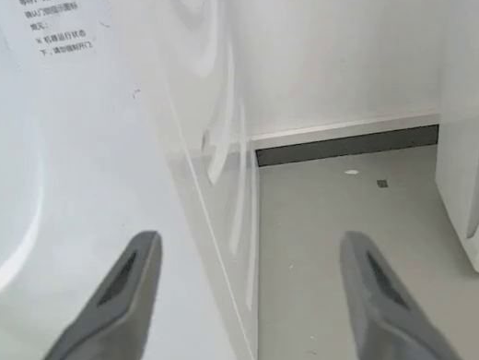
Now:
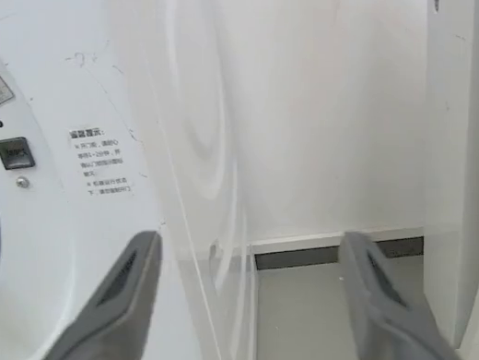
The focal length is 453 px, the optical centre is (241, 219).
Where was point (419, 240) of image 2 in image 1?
[433, 128]
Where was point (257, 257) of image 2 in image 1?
[258, 152]
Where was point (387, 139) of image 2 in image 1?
[401, 12]
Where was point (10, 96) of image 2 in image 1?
out of view
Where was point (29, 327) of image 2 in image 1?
[3, 224]
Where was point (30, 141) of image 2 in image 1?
out of view
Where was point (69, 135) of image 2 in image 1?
out of view
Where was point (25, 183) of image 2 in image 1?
out of view
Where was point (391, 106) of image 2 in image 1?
out of view
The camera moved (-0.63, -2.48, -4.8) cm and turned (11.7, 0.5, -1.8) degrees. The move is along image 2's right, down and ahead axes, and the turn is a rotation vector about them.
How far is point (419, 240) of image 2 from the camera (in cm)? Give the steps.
Same point in image 1: (433, 128)
Lens distortion: small
With the camera's turn undone = (433, 128) rotated by (-11.7, -0.5, 1.8) degrees = (426, 228)
Parallax in y = 228 - 240 = -12 px
Pixels from centre = 228 - 219 = 9 px
Depth = (focal length * move down - pixels from centre * move ahead) / parallax = (453 * (-2.48) - 9 * (-4.8)) / (-12) = (-1123.44 - (-43.2)) / (-12) = -1080.24 / (-12) = 90.0 cm
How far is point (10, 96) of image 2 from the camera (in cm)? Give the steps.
Same point in image 1: out of view, so can't triangulate
Depth by eye ≈ 30.1 cm
